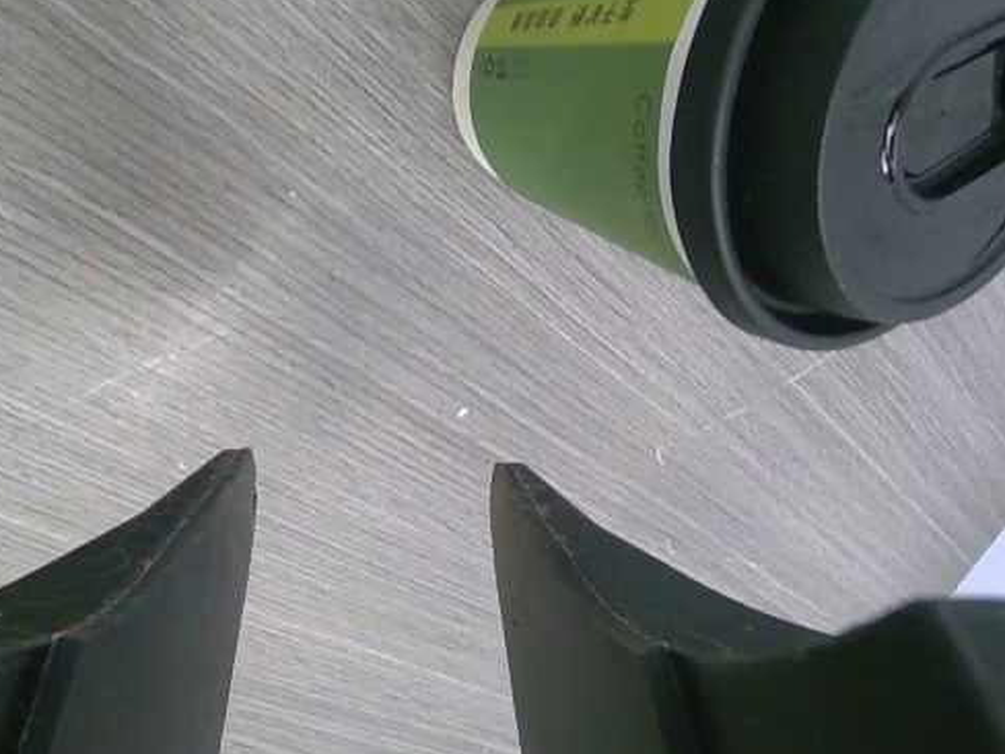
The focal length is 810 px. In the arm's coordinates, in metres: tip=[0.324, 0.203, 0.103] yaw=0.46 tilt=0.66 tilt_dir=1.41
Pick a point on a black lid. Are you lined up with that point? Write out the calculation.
Black lid: pixel (868, 42)
Where the gripper would land if lowered vertically: (245, 346)
Gap right in the image ≈ 0.063 m
Gap up in the image ≈ 0.075 m
Image right, in the arm's axes = (cos(yaw), sin(yaw)) = (cos(0.46), sin(0.46)) = (0.896, 0.444)
Image up, in the arm's axes = (-sin(yaw), cos(yaw)) = (-0.444, 0.896)
Move = gap right × image right + gap up × image up = 0.063 × (0.896, 0.444) + 0.075 × (-0.444, 0.896) = (0.023, 0.095) m
Goal = tip + move = (0.324, 0.203) + (0.023, 0.095) = (0.347, 0.298) m
Length of the move = √(0.023² + 0.095²) = 0.098 m
Lined up (within 0.02 m)? 0.098 ≥ 0.02, so no
